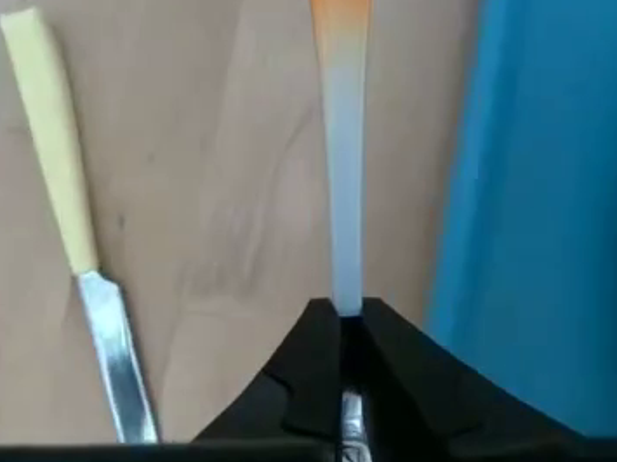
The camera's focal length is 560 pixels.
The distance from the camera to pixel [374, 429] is 8.8 centimetres.
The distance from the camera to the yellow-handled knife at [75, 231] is 22.5 centimetres.
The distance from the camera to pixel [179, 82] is 22.7 centimetres.
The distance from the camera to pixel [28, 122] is 23.1 centimetres.
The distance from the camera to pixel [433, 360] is 7.9 centimetres.
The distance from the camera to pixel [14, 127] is 23.1 centimetres.
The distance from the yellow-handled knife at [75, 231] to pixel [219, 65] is 8.9 centimetres.
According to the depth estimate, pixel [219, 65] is 22.6 centimetres from the camera.
